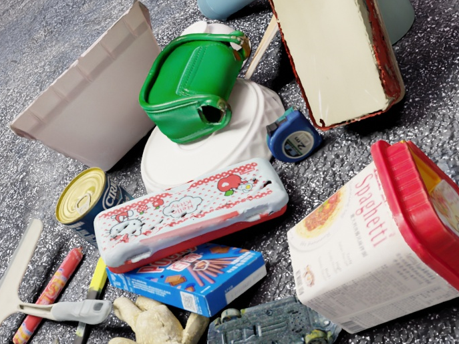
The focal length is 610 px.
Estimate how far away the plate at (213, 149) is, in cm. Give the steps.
Opposite edges: (143, 151), (285, 110)
Real size ~ 18.2 cm
Size in the image = sqrt((285 - 143)**2 + (151 - 110)**2) = 148 px
Distance = focal length * real size / size in the image = 610 * 18.2 / 148 = 75.0 cm
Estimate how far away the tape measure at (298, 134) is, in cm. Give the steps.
Opposite edges: (272, 155), (311, 123)
Real size ~ 5.4 cm
Size in the image = sqrt((311 - 272)**2 + (155 - 123)**2) = 50 px
Distance = focal length * real size / size in the image = 610 * 5.4 / 50 = 65.9 cm
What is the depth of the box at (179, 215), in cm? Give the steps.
Opposite edges: (98, 248), (282, 182)
Real size ~ 20.3 cm
Size in the image = sqrt((282 - 98)**2 + (248 - 182)**2) = 195 px
Distance = focal length * real size / size in the image = 610 * 20.3 / 195 = 63.5 cm
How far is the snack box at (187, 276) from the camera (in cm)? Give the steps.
Opposite edges: (119, 288), (260, 253)
Real size ~ 14.9 cm
Size in the image = sqrt((260 - 119)**2 + (288 - 253)**2) = 145 px
Distance = focal length * real size / size in the image = 610 * 14.9 / 145 = 62.7 cm
